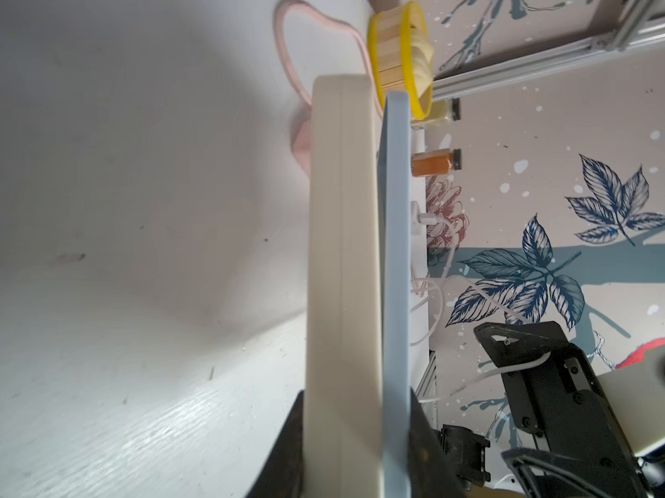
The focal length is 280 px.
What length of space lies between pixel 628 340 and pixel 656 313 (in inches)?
3.11

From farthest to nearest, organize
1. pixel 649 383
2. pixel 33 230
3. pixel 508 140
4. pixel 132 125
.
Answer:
pixel 508 140, pixel 649 383, pixel 132 125, pixel 33 230

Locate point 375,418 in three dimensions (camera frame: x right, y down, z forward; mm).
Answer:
(11, 38, 67)

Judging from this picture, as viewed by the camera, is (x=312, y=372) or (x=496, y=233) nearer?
(x=312, y=372)

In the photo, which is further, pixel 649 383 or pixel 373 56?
pixel 373 56

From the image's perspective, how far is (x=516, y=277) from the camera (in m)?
0.730

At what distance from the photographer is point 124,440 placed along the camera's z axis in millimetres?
156

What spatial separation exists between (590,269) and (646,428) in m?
0.618

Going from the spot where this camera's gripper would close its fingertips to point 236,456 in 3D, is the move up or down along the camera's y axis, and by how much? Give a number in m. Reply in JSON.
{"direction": "down", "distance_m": 0.098}

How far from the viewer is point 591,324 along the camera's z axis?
65.4 centimetres

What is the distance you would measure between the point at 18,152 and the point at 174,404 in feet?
0.466

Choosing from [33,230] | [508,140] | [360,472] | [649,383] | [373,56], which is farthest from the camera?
[508,140]

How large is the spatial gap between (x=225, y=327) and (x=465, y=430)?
0.534 metres

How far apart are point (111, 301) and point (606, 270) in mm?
903

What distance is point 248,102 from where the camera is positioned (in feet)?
0.741

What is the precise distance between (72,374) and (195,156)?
12.6 cm

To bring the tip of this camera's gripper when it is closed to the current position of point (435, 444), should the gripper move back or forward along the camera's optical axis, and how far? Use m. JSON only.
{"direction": "back", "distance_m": 0.027}

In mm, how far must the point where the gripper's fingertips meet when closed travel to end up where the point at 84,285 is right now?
136

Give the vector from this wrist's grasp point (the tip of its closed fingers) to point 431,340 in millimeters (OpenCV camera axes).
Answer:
(305, 218, 770)

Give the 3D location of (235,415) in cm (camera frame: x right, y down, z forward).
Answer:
(-7.2, 11.7, 21.8)

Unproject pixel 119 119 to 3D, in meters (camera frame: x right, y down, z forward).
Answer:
(-0.110, -0.063, 0.150)

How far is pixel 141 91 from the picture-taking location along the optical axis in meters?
0.159

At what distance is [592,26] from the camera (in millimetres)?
584

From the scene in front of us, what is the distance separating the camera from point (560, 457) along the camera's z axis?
0.167 meters

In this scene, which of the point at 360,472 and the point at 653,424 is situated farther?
the point at 653,424

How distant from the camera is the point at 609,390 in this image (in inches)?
8.21

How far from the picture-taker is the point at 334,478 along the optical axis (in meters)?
0.066
